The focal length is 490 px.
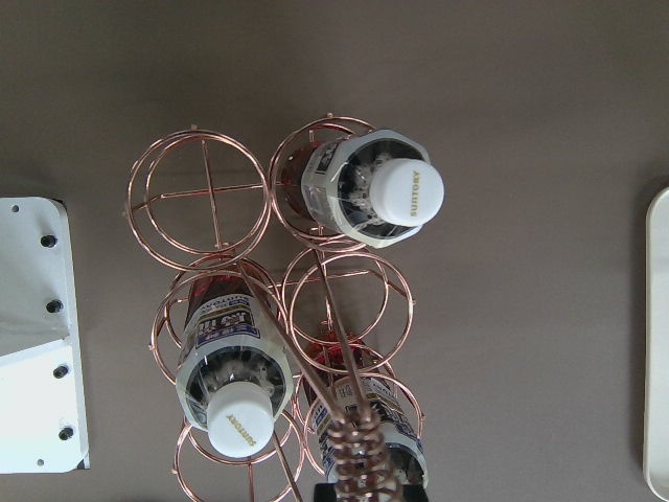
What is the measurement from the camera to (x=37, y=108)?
434mm

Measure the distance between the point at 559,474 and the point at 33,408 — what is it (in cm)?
50.7

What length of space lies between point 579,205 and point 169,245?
1.236 feet

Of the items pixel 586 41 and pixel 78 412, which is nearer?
pixel 586 41

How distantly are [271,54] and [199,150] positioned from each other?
10.6 cm

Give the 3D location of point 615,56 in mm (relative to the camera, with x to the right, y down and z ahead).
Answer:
(248, -175, 429)

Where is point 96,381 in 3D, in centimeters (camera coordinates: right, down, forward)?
(-22.6, 12.1, 46.2)

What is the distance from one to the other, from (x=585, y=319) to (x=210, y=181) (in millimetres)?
369

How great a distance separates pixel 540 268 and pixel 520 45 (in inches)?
7.88

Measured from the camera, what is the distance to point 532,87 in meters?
0.432

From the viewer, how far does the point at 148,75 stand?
0.431m

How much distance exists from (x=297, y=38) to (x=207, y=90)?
0.301ft

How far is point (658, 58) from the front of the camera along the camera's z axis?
0.429 metres

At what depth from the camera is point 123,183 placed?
0.441m

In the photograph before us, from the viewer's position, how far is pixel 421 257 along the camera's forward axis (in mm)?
449

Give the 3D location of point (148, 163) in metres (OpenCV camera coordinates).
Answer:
(-0.168, -0.081, 0.438)

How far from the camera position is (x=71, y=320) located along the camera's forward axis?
1.475ft

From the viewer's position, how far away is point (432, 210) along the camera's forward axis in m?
0.245

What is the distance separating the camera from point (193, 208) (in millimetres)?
444

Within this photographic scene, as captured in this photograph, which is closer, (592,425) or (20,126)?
(20,126)
